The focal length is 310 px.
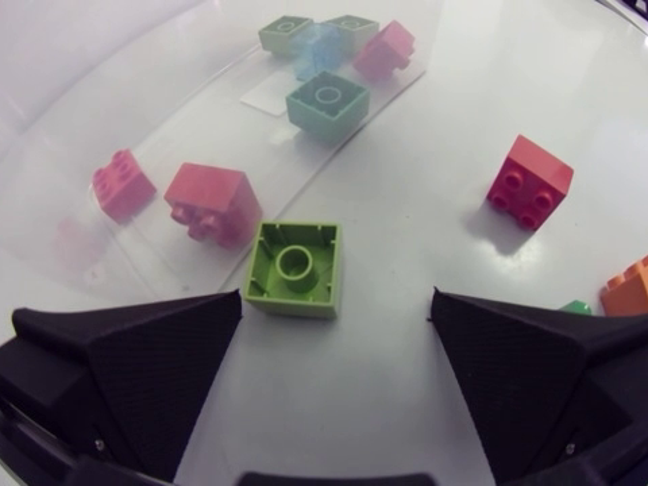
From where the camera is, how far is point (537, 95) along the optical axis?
16.4 centimetres

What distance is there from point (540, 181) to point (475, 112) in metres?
0.08

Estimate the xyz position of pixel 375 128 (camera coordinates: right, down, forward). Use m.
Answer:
(0.029, -0.064, 0.161)

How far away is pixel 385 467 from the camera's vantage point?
9.0cm

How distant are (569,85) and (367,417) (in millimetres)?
279

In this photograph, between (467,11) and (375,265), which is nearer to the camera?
(375,265)

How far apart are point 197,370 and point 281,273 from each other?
0.145 ft

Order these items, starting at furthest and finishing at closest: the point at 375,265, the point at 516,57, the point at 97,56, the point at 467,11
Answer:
1. the point at 97,56
2. the point at 467,11
3. the point at 516,57
4. the point at 375,265

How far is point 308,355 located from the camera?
11.4 cm

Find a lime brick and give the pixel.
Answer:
(292, 267)

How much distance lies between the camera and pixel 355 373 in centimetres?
10.9

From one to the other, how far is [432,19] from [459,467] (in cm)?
23.0

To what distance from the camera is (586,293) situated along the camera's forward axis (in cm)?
10.5

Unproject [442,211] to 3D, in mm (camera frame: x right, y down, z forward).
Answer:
(55, -14, 134)

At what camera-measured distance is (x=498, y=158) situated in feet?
0.47

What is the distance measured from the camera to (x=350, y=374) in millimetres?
109

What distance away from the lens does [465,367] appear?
0.08 m

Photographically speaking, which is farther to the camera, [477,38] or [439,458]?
[477,38]
